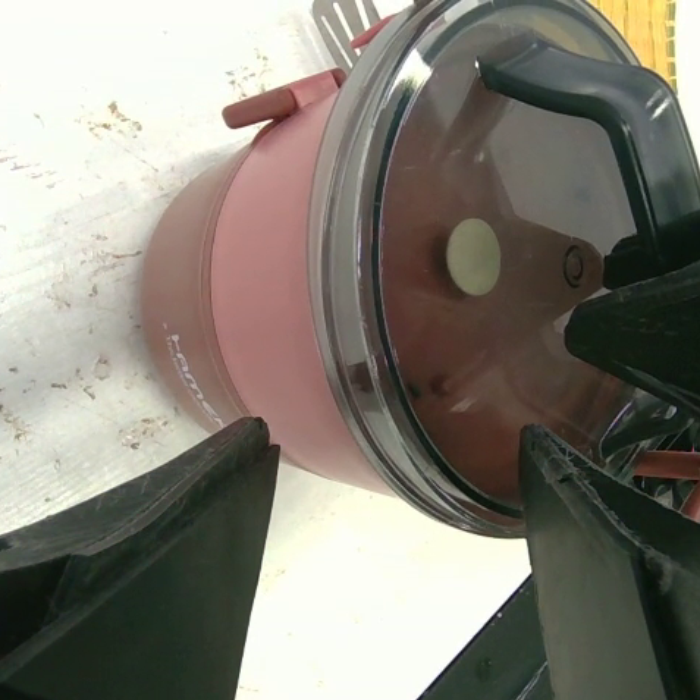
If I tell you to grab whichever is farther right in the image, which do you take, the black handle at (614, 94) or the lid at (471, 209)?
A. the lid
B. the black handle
B

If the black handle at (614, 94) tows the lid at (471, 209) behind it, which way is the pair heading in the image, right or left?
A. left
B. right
B

